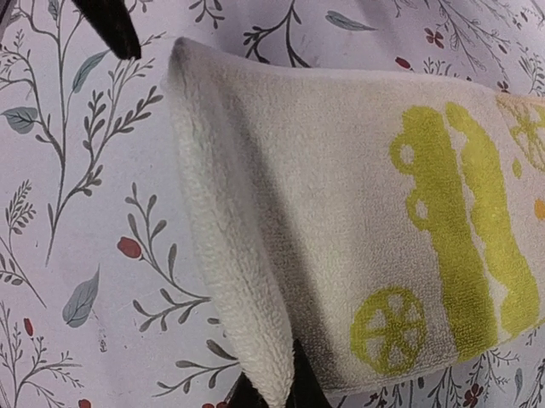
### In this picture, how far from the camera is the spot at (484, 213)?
10.3 centimeters

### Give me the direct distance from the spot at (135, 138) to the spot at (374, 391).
14.4 centimeters

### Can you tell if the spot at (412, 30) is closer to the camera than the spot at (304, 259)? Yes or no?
No

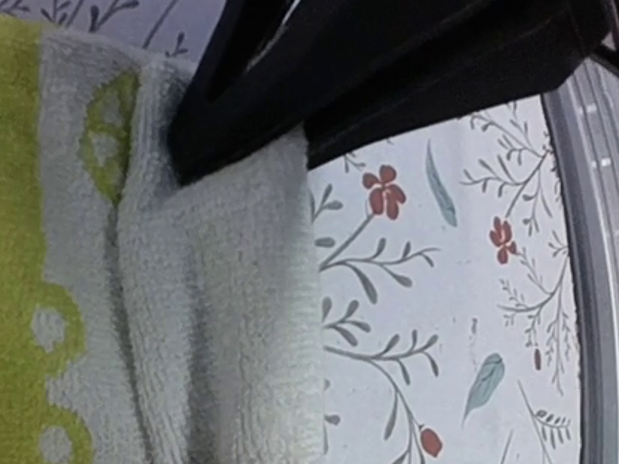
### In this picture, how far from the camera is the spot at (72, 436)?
8.0 centimeters

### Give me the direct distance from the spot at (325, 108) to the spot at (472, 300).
10.2 centimeters

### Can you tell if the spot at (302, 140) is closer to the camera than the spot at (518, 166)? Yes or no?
Yes

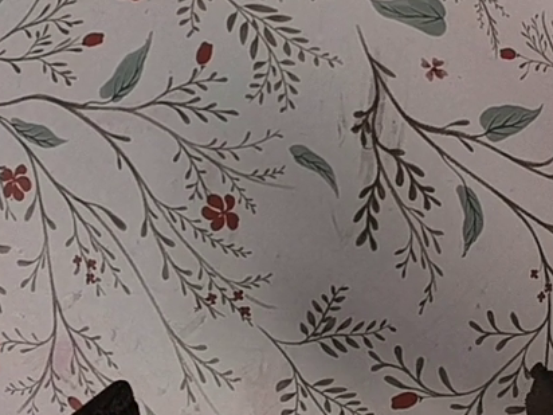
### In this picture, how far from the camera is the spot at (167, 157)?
16.9 centimeters

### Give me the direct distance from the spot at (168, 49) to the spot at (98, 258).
8.6 centimeters

